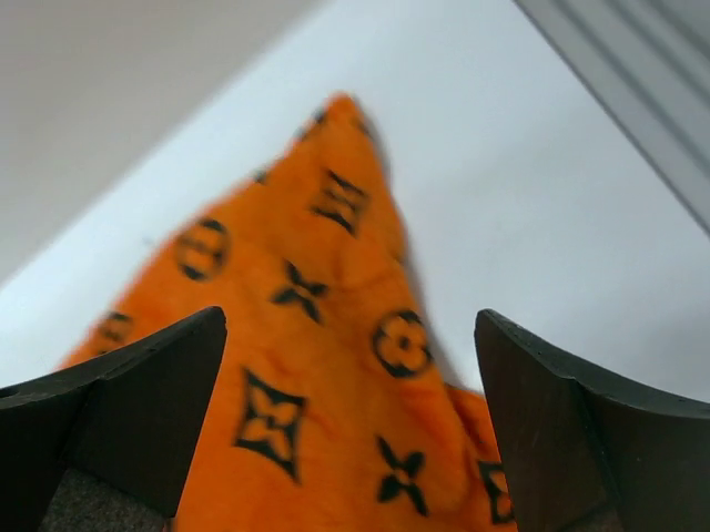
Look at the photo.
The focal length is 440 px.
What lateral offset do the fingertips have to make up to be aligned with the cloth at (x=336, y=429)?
0.5 in left
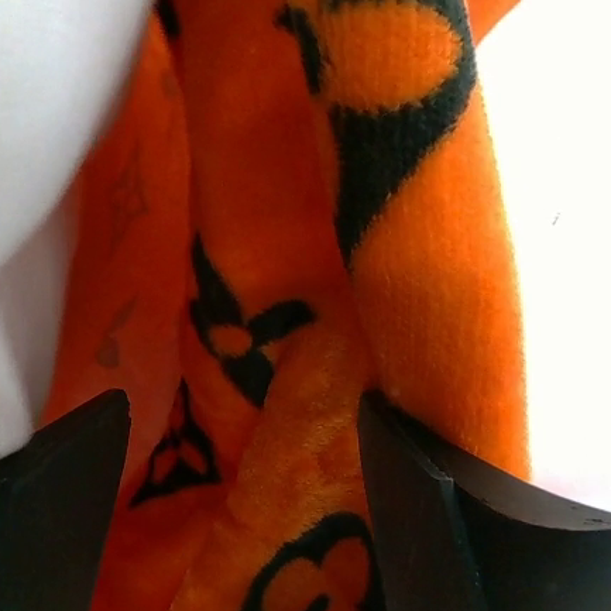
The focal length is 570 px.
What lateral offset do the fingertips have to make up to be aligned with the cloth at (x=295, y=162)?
0.5 in right
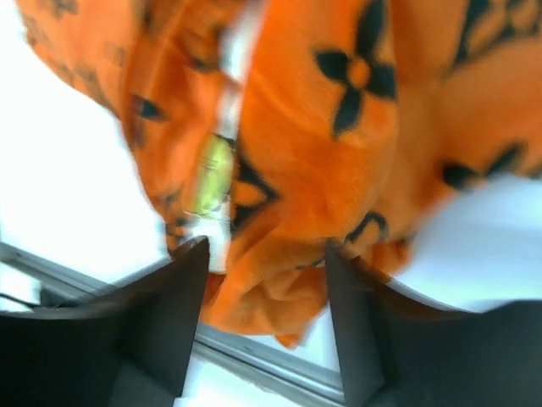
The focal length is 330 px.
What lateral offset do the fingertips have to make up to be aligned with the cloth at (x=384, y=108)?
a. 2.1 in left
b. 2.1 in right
b
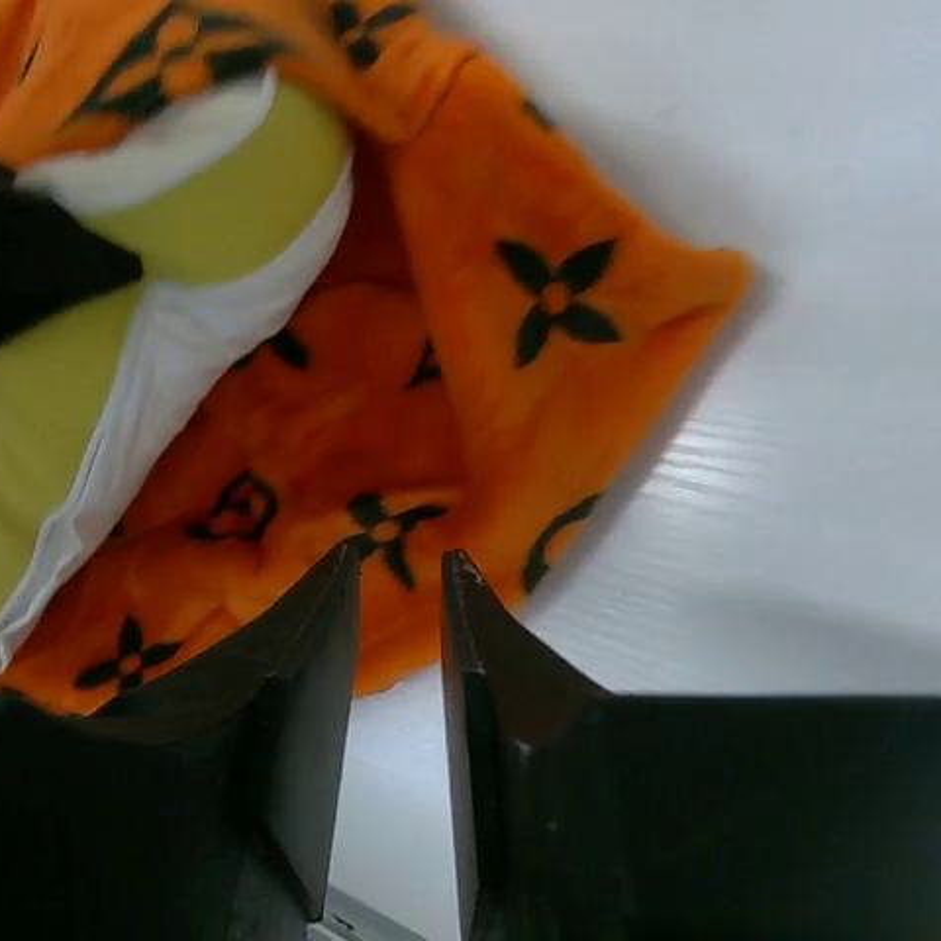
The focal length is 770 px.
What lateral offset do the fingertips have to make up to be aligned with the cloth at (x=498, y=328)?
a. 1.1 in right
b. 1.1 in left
a
